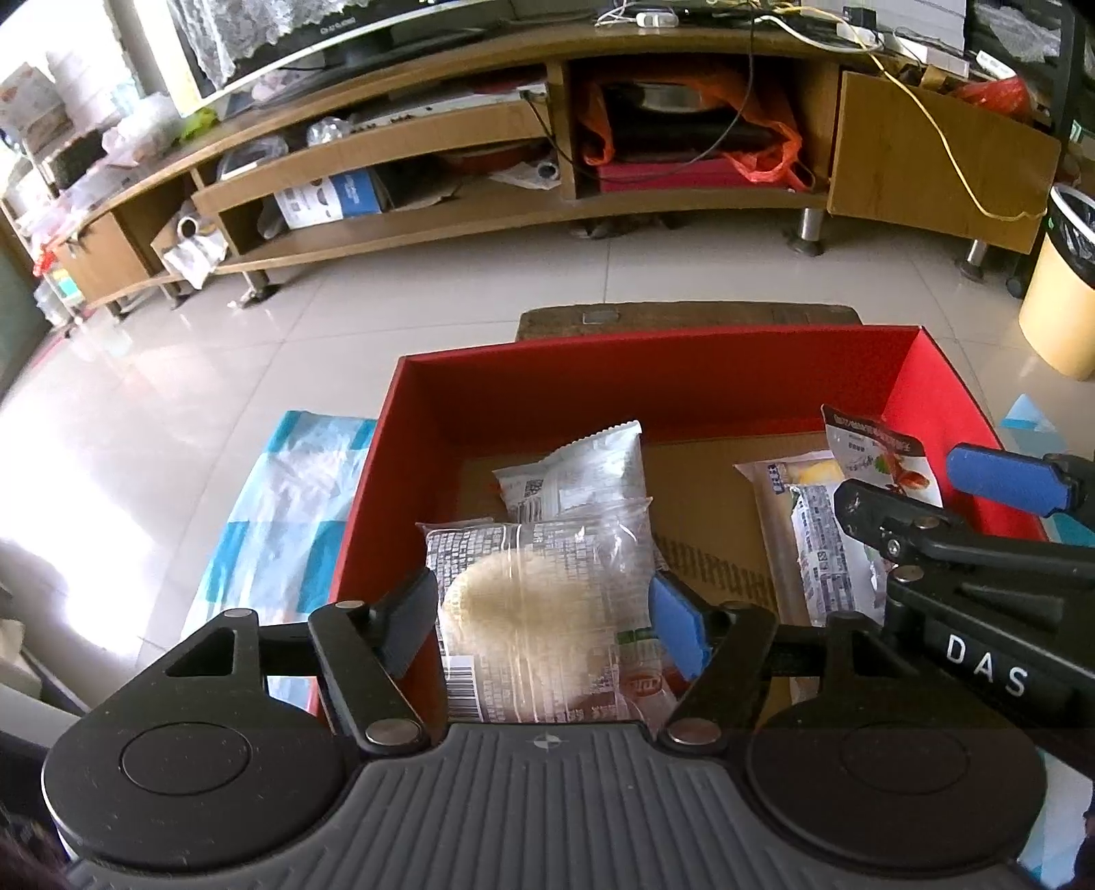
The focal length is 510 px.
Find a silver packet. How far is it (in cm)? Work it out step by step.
Position in the image: (582, 466)
Opposite edges: (501, 500), (641, 459)
Size in the image = sqrt((641 - 501)^2 + (500 - 459)^2) = 146 px
Real size: about 6.4 cm
Distance from the camera = focal length * real size / size in the image = 510 * 6.4 / 146 = 22.4 cm
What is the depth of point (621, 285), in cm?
77.4
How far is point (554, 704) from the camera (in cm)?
14.9
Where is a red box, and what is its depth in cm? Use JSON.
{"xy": [685, 374], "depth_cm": 24.6}
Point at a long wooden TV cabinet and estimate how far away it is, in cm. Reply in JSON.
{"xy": [480, 206], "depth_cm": 76.9}
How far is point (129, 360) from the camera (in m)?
1.01
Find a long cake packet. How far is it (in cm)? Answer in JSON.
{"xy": [815, 528], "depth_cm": 18.9}
